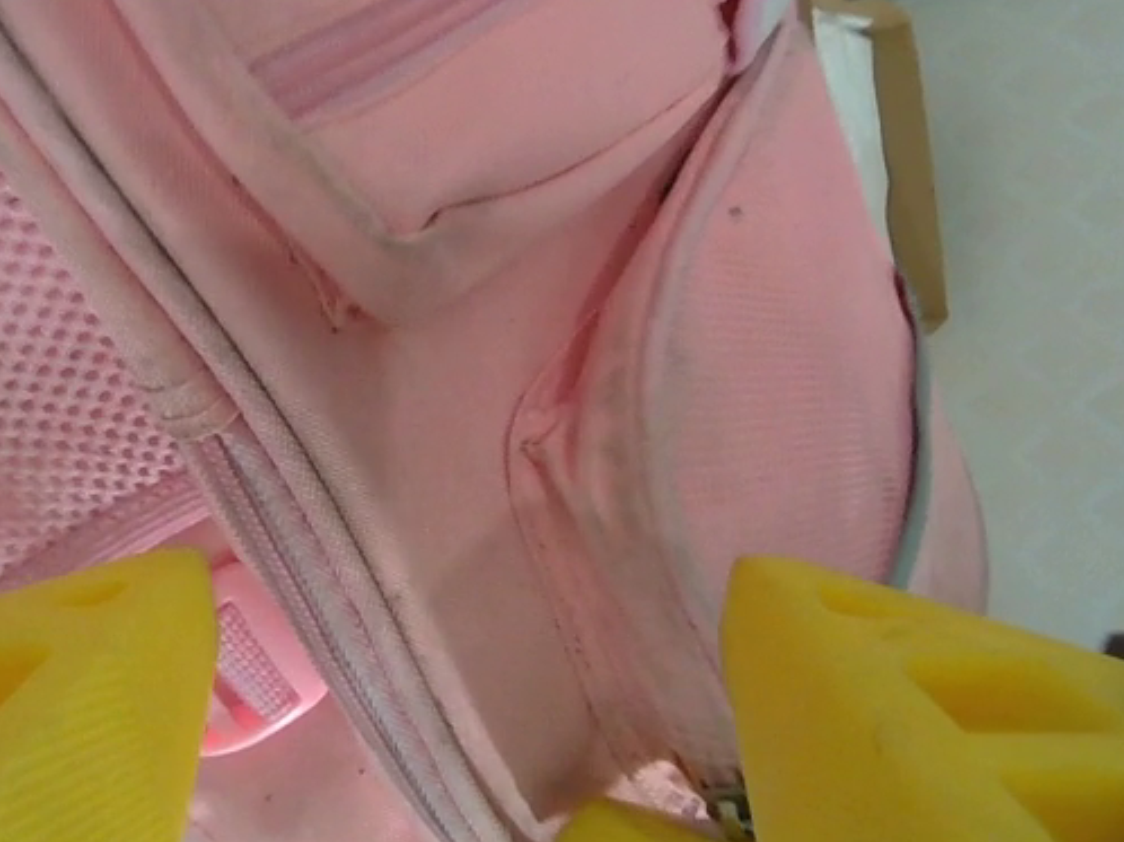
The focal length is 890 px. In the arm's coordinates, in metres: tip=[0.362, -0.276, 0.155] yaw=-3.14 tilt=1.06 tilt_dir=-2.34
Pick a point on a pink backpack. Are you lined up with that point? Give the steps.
Pink backpack: at (407, 107)
Going straight down, the gripper lands at: (283, 574)
Gap right in the image ≈ 0.009 m
Gap up in the image ≈ 0.064 m
Image right, in the arm's axes = (cos(yaw), sin(yaw)) = (cos(-3.14), sin(-3.14)) = (-1.000, -0.002)
Image up, in the arm's axes = (-sin(yaw), cos(yaw)) = (0.002, -1.000)
Move = gap right · image right + gap up · image up = 0.009 · (-1.000, -0.002) + 0.064 · (0.002, -1.000) = (-0.009, -0.064) m
Target = tip + move = (0.362, -0.276) + (-0.009, -0.064) = (0.353, -0.340) m
Distance to move = √((-0.009)² + (-0.064)²) = 0.065 m
Lined up (within 0.02 m)? 0.065 ≥ 0.02, so no
